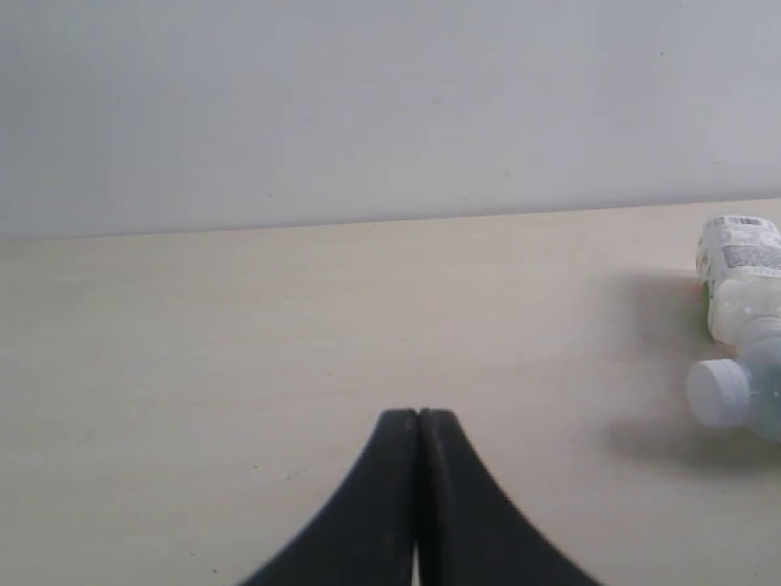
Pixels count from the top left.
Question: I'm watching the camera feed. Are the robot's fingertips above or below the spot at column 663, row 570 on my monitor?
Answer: Above.

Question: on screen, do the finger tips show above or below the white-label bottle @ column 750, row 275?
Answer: Below.

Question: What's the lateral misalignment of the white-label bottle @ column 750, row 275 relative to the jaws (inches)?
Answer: 9in right.

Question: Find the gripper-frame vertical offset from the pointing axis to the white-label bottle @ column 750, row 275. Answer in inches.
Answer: 3in down.

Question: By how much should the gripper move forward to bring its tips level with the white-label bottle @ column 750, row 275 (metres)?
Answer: 0.34m.

